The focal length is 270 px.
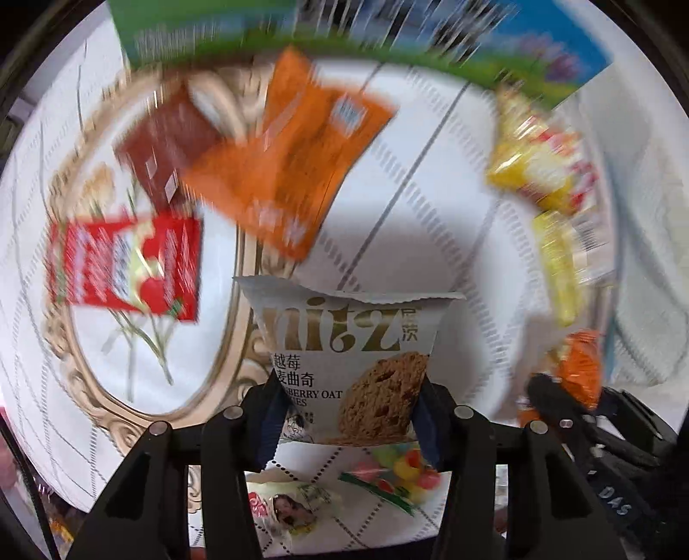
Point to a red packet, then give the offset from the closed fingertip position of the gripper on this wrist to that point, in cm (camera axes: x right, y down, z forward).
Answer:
(125, 267), offset (-12.3, -4.9, -2.1)

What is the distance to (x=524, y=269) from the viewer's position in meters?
0.14

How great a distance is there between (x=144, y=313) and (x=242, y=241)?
7.0 centimetres

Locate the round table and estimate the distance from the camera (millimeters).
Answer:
(431,241), 128 millimeters

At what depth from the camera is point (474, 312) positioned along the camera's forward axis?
133 millimetres

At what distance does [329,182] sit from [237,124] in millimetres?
65

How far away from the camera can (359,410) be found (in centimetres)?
9.2

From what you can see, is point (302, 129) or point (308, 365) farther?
point (302, 129)

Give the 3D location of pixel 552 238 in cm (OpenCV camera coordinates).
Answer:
(14.9, -3.9, 14.6)

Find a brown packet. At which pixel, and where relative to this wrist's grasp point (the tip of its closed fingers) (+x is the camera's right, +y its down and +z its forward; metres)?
(168, 146), offset (-0.102, -0.118, -0.021)

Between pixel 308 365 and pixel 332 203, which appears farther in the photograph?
pixel 332 203

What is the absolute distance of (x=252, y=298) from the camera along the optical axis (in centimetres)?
8.4

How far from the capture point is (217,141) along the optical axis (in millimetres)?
116

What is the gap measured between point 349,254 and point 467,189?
7.9 cm

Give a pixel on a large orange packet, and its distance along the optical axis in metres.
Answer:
[284,172], 0.120 metres

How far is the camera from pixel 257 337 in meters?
0.12

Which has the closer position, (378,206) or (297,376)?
(297,376)

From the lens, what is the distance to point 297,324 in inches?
3.32

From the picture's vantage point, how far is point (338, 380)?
0.09 m

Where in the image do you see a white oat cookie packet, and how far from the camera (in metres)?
(351, 362), 0.087 metres

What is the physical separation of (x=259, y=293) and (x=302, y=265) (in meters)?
0.04

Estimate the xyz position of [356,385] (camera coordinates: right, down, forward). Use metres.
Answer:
(0.004, 0.033, 0.089)
